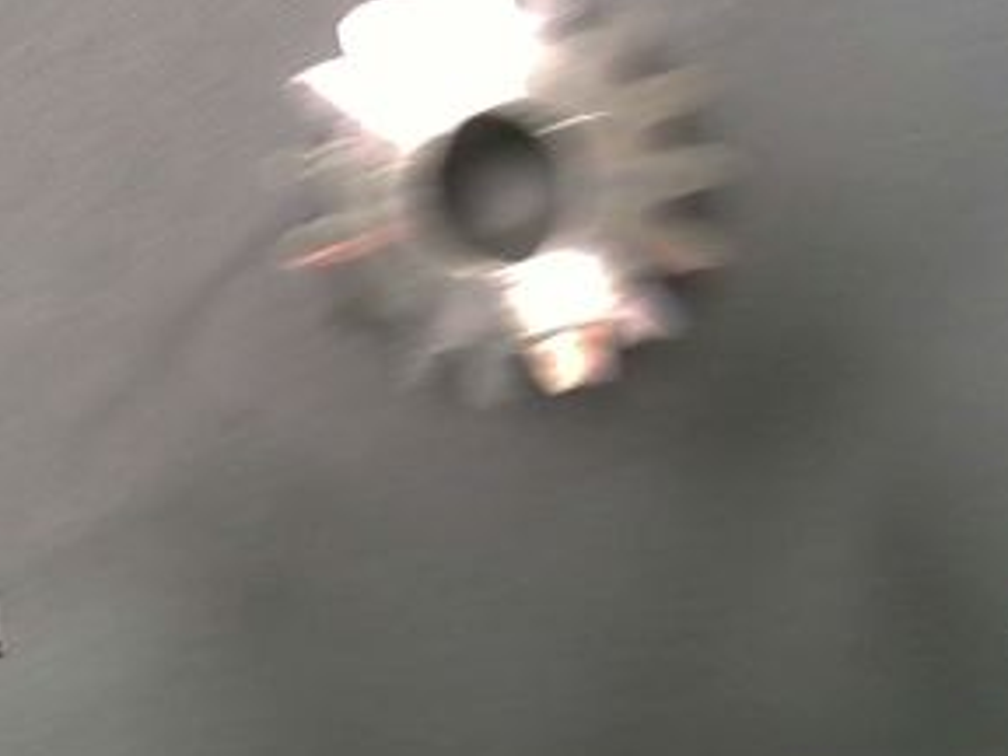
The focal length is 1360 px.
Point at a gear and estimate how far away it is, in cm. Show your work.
Location: (509, 173)
Endpoints: (342, 38), (680, 321)
Apparent size = sqrt((680 - 342)^2 + (321 - 38)^2) = 441 px
Real size: about 5.0 cm
Distance = focal length * real size / apparent size = 1360 * 5.0 / 441 = 15.4 cm
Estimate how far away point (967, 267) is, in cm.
15.2
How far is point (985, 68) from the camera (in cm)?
14.9
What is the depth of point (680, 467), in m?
0.16
